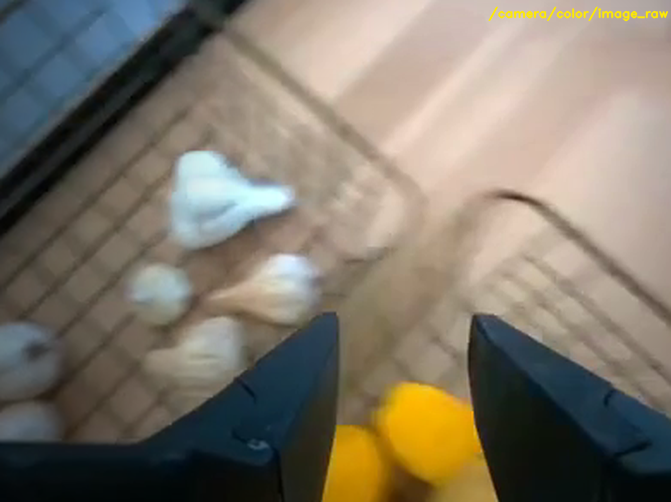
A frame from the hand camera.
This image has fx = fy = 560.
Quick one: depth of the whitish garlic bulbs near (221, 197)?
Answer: about 319 mm
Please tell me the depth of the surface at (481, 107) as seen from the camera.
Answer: about 383 mm
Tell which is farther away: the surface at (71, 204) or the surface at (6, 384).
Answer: the surface at (71, 204)
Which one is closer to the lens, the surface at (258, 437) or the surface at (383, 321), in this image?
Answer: the surface at (258, 437)
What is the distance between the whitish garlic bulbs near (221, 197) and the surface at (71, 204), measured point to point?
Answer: about 127 mm
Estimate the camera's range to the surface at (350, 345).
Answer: about 353 mm
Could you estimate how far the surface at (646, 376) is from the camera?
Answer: about 344 mm
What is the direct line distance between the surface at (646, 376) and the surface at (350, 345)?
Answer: about 186 mm
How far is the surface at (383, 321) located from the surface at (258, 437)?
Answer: about 297 mm
